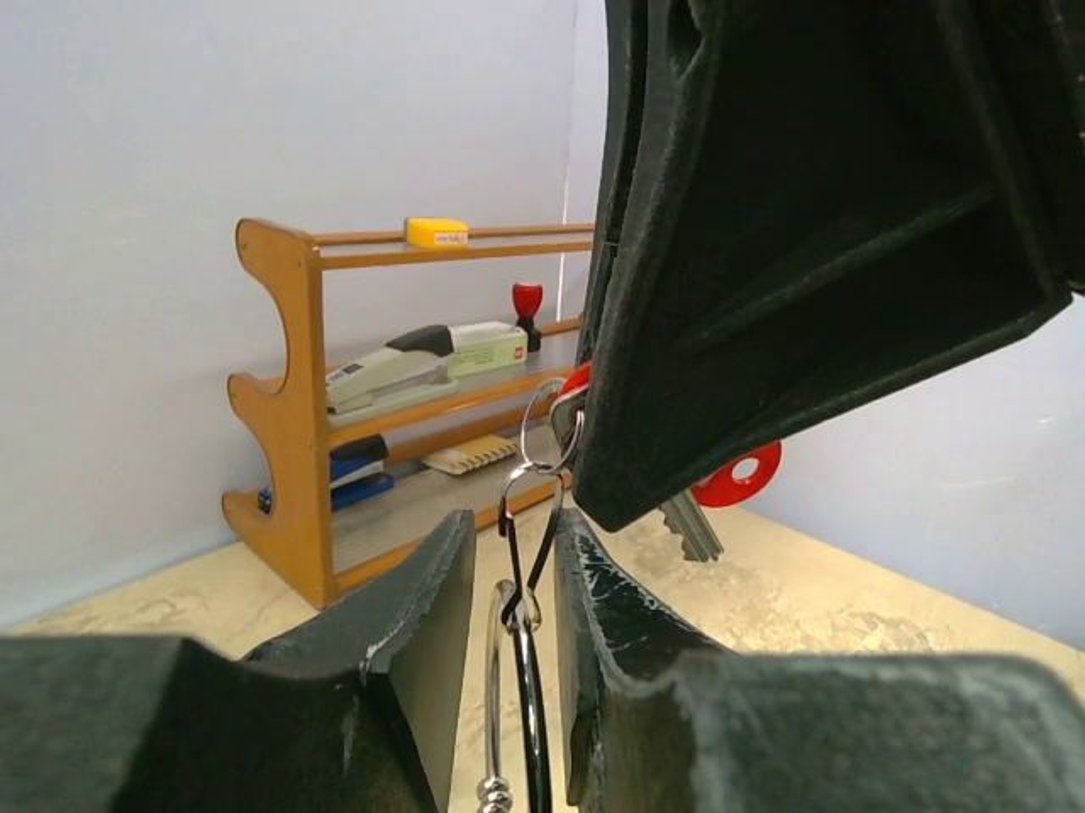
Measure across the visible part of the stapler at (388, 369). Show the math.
Actual size: about 5.3 cm
Opposite edges: (382, 348), (399, 406)
Apparent size = sqrt((399 - 382)^2 + (406 - 348)^2) = 60 px
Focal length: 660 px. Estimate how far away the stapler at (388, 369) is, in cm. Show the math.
Distance = focal length * actual size / apparent size = 660 * 5.3 / 60 = 58.3 cm
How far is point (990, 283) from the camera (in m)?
0.095
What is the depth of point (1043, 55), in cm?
6.8
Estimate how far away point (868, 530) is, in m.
0.711
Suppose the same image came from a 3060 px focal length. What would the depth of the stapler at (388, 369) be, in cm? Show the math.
Distance = focal length * actual size / apparent size = 3060 * 5.3 / 60 = 270.3 cm
